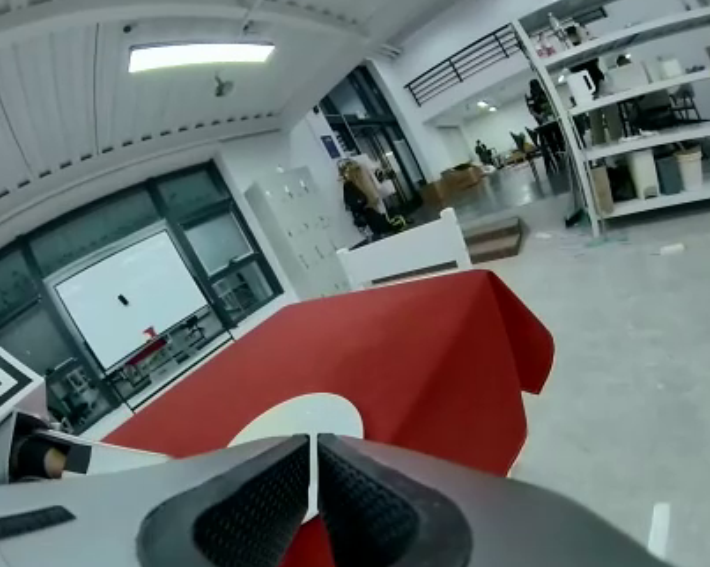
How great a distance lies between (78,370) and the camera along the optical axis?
1.650 metres

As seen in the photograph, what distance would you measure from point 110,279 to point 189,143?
5.985 feet

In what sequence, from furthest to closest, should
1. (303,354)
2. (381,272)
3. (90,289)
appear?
1. (90,289)
2. (381,272)
3. (303,354)

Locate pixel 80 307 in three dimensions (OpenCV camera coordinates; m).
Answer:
(-2.138, 0.125, 1.428)

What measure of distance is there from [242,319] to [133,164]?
2170 mm

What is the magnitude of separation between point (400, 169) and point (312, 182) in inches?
107.21

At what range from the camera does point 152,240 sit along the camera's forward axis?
6.409 ft

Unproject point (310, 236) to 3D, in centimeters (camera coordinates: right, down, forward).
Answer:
(-51.3, -56.0, 312.5)

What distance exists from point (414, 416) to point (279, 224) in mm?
2916

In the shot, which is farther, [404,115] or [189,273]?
[404,115]

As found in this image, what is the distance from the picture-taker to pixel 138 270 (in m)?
1.826

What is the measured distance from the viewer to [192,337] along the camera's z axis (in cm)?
258.1

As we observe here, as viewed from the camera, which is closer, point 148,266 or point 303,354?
point 303,354

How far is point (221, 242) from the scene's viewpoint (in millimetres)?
3032

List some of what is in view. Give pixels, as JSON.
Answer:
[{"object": "plate", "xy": [288, 416]}]

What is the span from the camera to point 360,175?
385.2cm

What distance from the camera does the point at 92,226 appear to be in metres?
2.044

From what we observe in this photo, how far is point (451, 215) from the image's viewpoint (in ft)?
1.772
